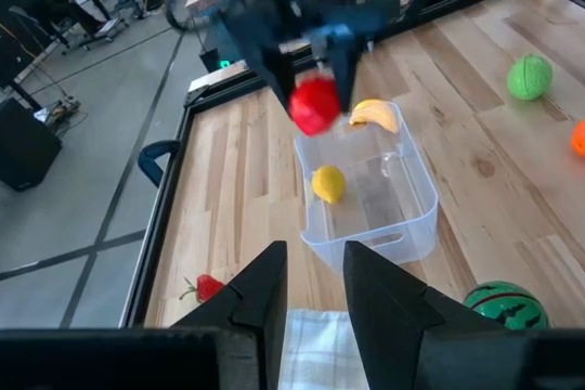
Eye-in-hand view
<question>If a gradient fades the image to black at its top edge, which of the small yellow fruit at 328,182 or the red fruit at 314,104 would be dimmed more?</question>
<answer>the red fruit</answer>
<question>In pixel coordinates where y counts downward from the top row, which of the small yellow fruit at 328,182 or the red fruit at 314,104 has the smaller y value?</question>
<answer>the red fruit</answer>
